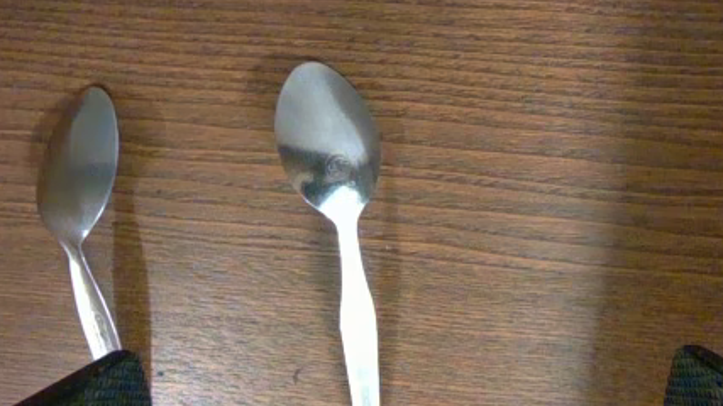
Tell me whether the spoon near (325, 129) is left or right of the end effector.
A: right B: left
B

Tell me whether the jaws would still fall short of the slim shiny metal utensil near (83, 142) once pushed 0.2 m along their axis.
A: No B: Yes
A

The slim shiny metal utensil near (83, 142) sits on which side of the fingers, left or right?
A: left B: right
A

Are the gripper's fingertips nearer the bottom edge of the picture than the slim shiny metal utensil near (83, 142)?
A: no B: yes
B

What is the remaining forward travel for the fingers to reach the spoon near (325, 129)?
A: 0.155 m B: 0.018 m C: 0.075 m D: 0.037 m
C

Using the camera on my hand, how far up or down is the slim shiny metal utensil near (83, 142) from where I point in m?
Up: 0.014 m.

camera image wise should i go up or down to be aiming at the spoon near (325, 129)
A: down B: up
B

